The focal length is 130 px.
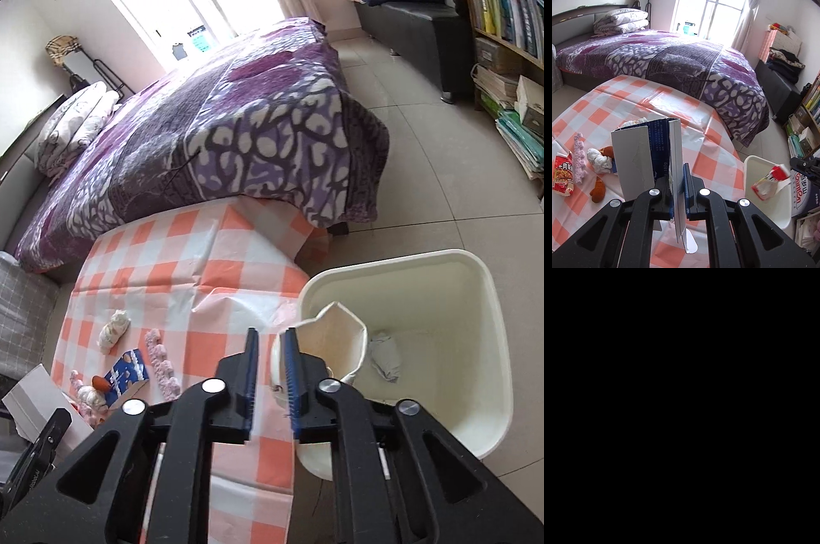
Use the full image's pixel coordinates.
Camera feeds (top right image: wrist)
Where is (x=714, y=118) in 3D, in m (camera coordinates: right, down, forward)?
(0.102, -0.055, 0.438)

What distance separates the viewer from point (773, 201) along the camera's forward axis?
0.346 meters

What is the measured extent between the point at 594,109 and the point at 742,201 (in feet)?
1.465

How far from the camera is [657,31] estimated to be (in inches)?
53.79

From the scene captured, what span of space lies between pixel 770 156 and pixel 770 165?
1.668 feet

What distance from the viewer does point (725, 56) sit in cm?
78.8

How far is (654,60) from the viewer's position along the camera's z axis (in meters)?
0.486

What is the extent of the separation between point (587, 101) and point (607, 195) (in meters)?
0.343

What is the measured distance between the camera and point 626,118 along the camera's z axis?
34.3 centimetres

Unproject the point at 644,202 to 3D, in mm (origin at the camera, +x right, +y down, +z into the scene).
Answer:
(-24, 40, 64)

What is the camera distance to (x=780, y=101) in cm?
96.6

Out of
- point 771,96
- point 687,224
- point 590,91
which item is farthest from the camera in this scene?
point 771,96

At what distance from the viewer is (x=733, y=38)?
169.3 centimetres

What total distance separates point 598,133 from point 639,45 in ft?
2.093

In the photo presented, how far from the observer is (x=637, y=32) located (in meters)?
1.190

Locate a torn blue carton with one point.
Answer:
(649, 152)

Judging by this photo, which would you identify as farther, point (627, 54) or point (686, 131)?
point (627, 54)

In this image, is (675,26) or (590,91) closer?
(590,91)
